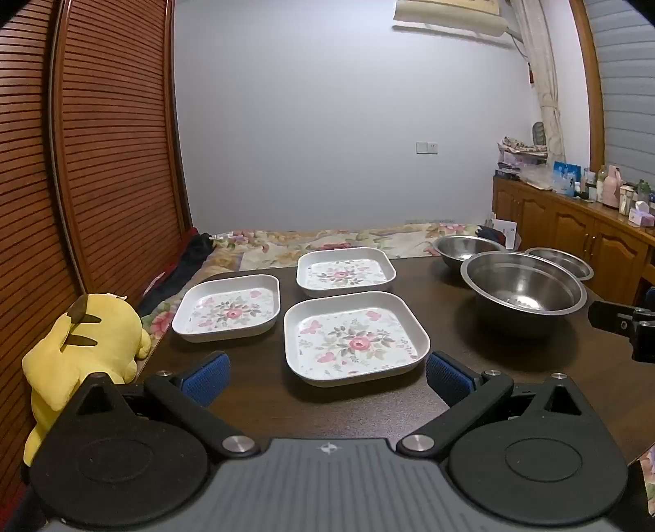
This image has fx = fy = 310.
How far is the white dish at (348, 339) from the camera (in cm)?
33.7
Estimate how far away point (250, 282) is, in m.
0.476
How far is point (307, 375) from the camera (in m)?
0.297
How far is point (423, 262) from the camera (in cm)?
52.4
